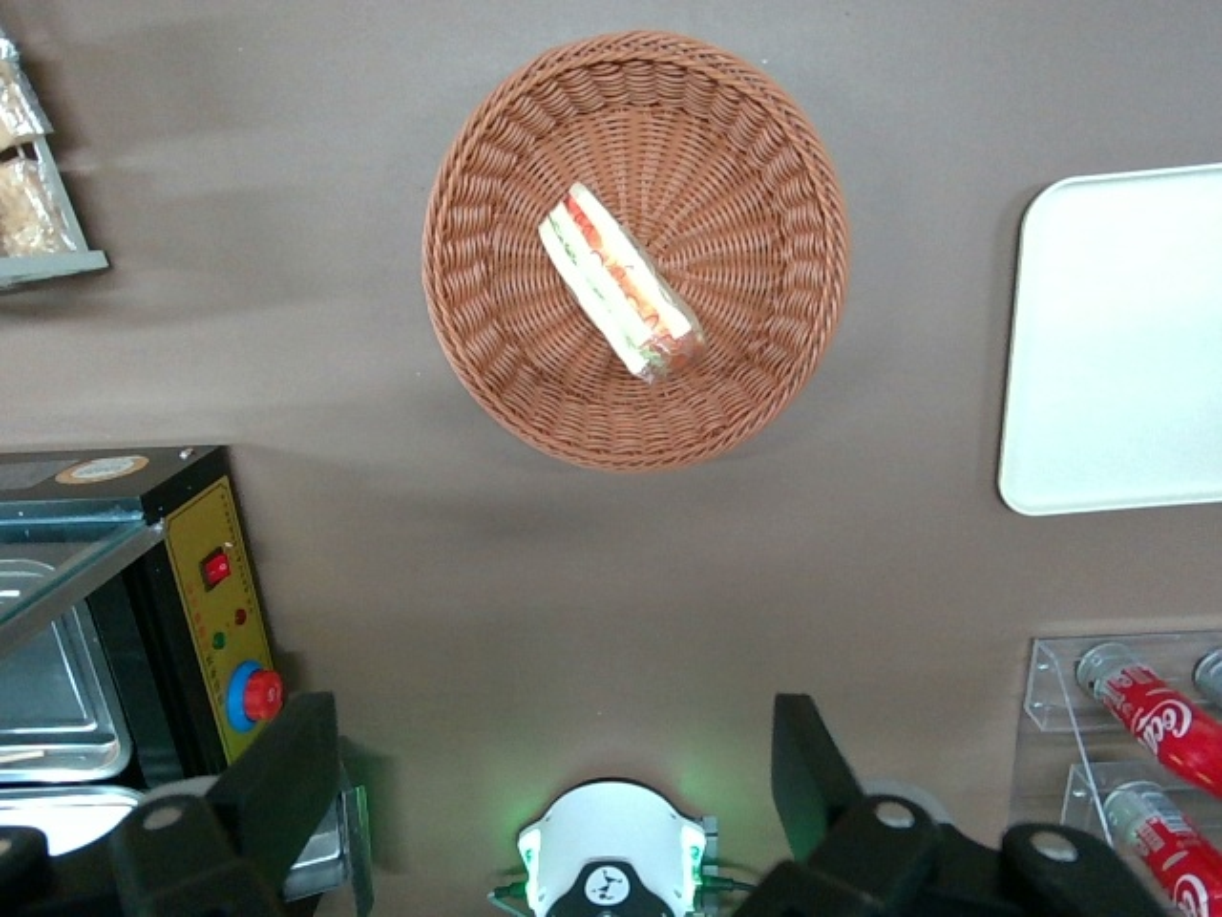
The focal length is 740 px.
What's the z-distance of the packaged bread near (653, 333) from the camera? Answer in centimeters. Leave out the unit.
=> 45.9
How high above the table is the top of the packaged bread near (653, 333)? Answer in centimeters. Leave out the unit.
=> 13.0
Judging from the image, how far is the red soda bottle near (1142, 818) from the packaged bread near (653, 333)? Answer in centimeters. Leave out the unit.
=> 58.2
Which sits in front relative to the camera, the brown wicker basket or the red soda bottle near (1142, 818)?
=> brown wicker basket
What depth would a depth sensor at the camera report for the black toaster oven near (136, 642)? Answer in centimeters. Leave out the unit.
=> 52.6
